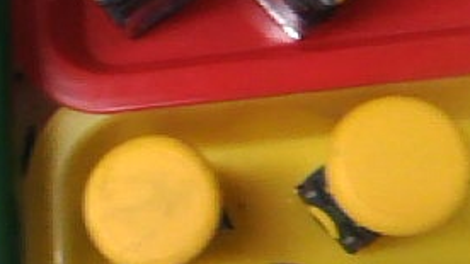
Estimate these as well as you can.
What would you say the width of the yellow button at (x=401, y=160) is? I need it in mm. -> 37 millimeters wide.
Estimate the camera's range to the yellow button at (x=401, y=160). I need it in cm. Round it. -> Roughly 22 centimeters from the viewpoint.
